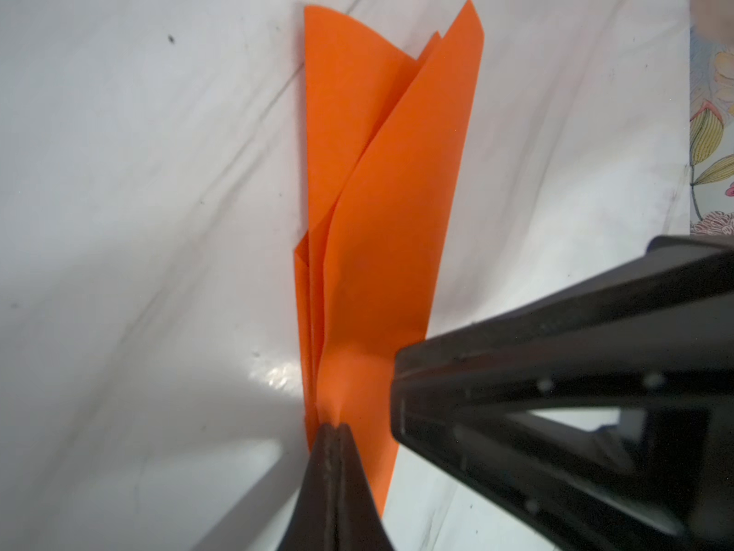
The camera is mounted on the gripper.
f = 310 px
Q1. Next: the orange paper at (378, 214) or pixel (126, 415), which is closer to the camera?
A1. Pixel (126, 415) is closest.

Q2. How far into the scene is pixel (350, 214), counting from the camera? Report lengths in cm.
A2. About 9.3 cm from the camera.

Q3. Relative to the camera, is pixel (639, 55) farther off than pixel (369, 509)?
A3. yes

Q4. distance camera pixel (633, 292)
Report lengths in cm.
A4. Pixel (633, 292) sits about 7.3 cm away.

